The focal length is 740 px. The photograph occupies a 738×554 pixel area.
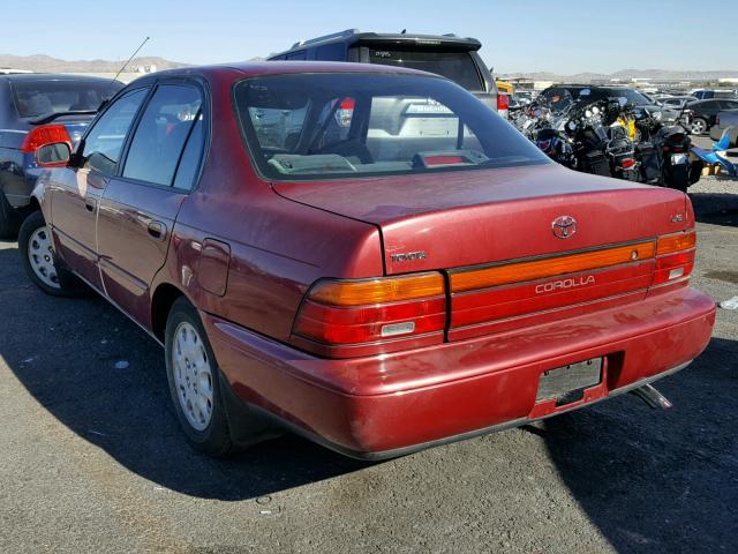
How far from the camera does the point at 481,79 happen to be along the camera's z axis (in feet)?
27.6

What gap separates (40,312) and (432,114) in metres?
3.52

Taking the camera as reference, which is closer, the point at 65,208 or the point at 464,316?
the point at 464,316

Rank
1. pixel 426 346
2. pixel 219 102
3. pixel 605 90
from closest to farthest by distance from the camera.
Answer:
1. pixel 426 346
2. pixel 219 102
3. pixel 605 90

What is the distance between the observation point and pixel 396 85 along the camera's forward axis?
3.67 metres

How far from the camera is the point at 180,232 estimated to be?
3.13 metres

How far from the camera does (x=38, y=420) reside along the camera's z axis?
3750 mm

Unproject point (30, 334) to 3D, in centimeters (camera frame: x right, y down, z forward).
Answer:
(-233, 39, 508)

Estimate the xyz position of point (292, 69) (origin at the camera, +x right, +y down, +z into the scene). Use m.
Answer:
(-0.36, -0.98, 3.50)

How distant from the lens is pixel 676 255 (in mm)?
3039

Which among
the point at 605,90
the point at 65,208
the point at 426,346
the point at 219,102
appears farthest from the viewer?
the point at 605,90

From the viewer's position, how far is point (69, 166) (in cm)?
480

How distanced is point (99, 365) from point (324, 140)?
2.21 meters

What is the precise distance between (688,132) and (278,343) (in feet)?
30.9

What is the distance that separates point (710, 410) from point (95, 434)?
307cm

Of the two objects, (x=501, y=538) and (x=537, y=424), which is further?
(x=537, y=424)

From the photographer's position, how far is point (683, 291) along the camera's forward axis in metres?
3.15

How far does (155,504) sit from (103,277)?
174 centimetres

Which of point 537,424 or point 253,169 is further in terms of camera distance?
point 537,424

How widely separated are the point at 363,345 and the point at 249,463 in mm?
1205

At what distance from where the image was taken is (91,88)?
8.07 m

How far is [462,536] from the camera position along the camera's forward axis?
2727 millimetres

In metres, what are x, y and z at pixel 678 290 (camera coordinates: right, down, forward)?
(1.32, 0.06, 3.14)
